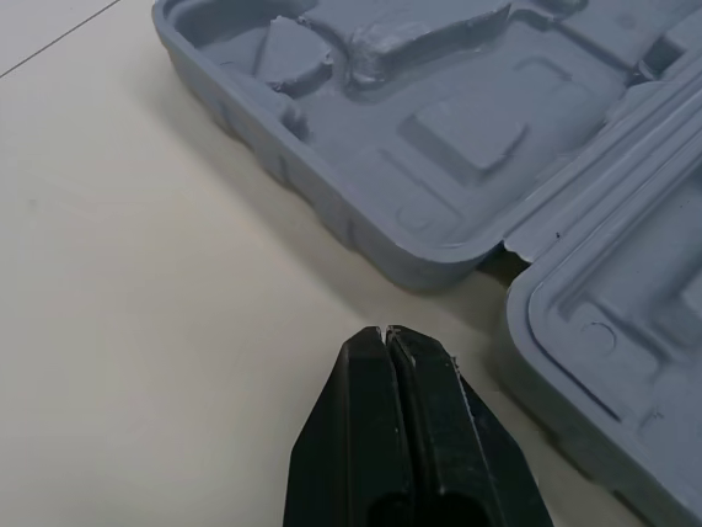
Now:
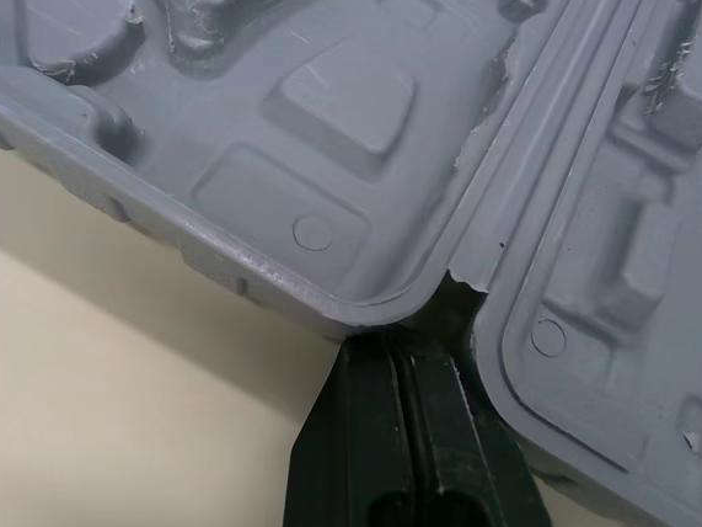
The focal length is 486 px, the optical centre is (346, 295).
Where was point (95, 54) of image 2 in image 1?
[296, 79]
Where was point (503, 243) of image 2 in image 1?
[559, 233]
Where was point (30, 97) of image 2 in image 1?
[251, 92]
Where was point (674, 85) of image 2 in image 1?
out of view
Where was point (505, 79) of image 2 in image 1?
[603, 124]
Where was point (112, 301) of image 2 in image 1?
[263, 234]
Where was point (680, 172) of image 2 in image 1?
out of view
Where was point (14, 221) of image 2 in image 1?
[219, 174]
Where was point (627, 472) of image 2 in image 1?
[621, 422]
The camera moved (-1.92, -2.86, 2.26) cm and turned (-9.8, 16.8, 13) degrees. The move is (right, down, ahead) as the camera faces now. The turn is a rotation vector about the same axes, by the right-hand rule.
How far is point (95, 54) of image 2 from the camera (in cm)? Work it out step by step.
Match in image 1: (296, 79)
Lens distortion: small
Without the rotation = (296, 79) rotated by (9.8, -16.8, -13) degrees = (60, -19)
Shift in y = -19 - 54 = -73 px
Pixels from centre = -19 - 295 = -314 px
Depth = (focal length · move down - pixels from centre · move ahead) / shift = (486 · (-2.86) - (-314) · 2.26) / (-73) = (-1389.96 - (-709.64)) / (-73) = -680.32 / (-73) = 9.3 cm
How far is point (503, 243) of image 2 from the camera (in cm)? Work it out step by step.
Match in image 1: (559, 233)
Lens distortion: small
Without the rotation = (559, 233) rotated by (9.8, -16.8, -13) degrees = (383, 124)
Shift in x = 383 - 503 = -120 px
Pixels from centre = 383 - 346 = 37 px
Depth = (focal length · move right - pixels from centre · move ahead) / shift = (486 · (-1.92) - 37 · 2.26) / (-120) = (-933.12 - 83.62) / (-120) = -1016.74 / (-120) = 8.5 cm
